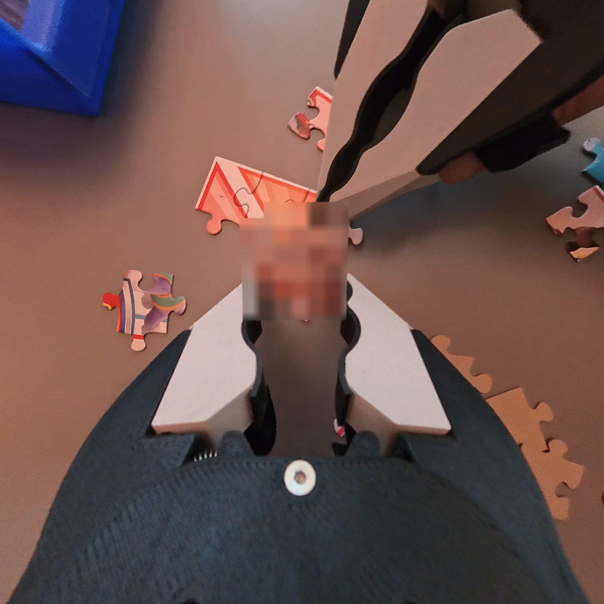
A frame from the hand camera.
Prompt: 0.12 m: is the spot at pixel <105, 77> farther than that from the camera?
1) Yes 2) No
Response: 1

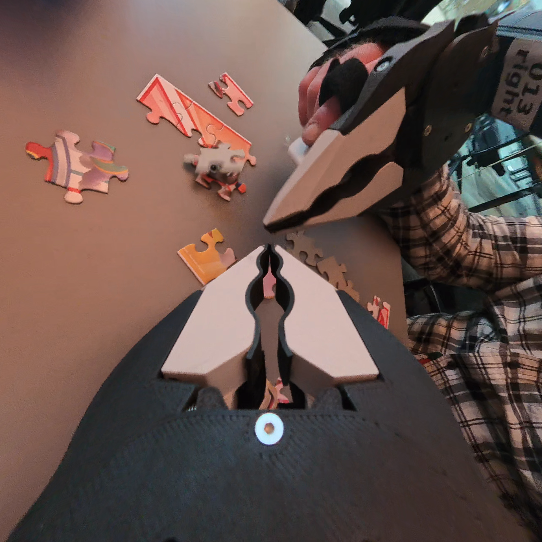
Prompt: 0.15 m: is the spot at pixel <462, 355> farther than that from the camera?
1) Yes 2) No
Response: 1

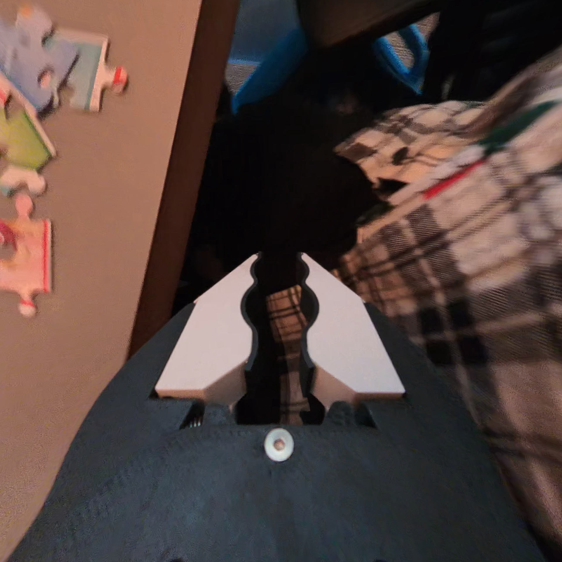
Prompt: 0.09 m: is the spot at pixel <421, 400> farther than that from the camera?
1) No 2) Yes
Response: 1

